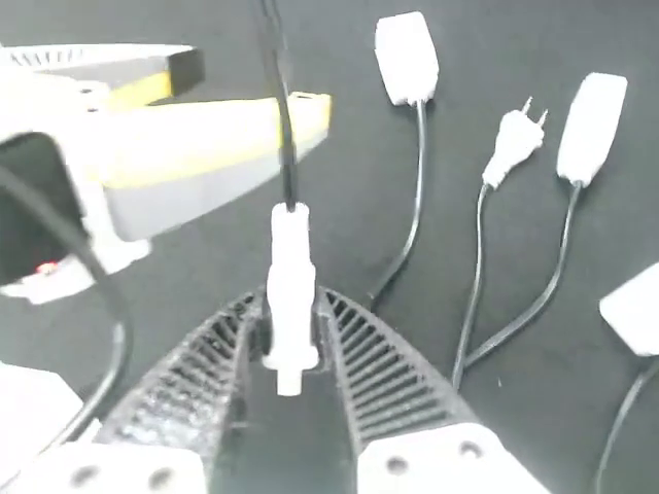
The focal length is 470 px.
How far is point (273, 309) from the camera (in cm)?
12.4
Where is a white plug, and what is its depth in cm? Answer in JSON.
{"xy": [289, 257], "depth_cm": 12.8}
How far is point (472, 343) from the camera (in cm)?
24.4
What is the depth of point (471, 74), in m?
0.310
